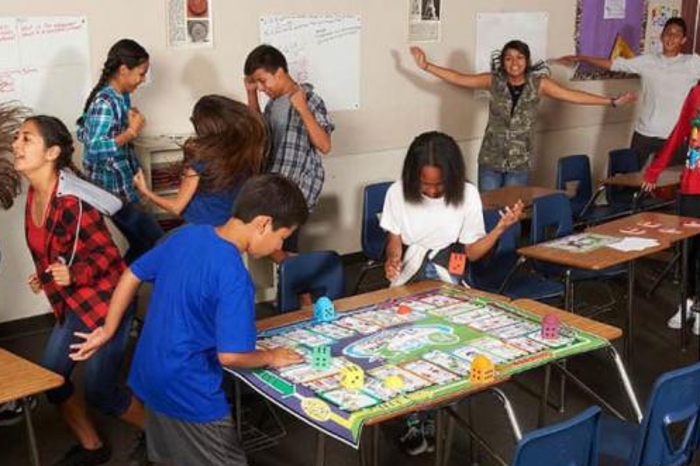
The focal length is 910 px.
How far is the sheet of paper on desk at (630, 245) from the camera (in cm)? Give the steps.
Opposite edges: (609, 245), (659, 244)
True size ≈ 25.4 cm
Apparent size = √((659 − 609)² + (245 − 244)²) = 50 px
Depth = focal length × true size / apparent size = 910 × 25.4 / 50 = 462.3 cm
